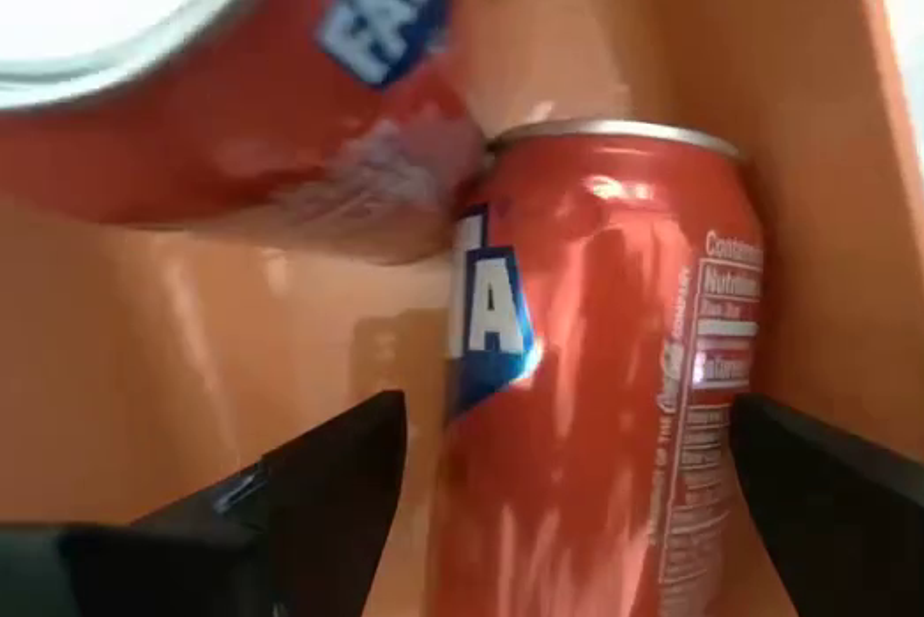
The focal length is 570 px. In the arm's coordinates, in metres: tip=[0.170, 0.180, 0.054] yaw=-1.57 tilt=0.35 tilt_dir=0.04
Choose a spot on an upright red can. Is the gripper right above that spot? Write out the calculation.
Upright red can: pixel (610, 350)
Spot straight below the gripper: (552, 420)
Offset right in the image: about 0.008 m
Offset up in the image: about 0.014 m
Image right, in the arm's axes = (cos(yaw), sin(yaw)) = (cos(-1.57), sin(-1.57)) = (0.001, -1.000)
Image up, in the arm's axes = (-sin(yaw), cos(yaw)) = (1.000, 0.001)
Move = offset right * image right + offset up * image up = 0.008 * (0.001, -1.000) + 0.014 * (1.000, 0.001) = (0.014, -0.008) m
Goal = tip + move = (0.170, 0.180) + (0.014, -0.008) = (0.184, 0.172) m
Length of the move = sqrt(0.014^2 + (-0.008)^2) = 0.016 m
Lined up (within 0.02 m)? 0.016 < 0.02, so yes
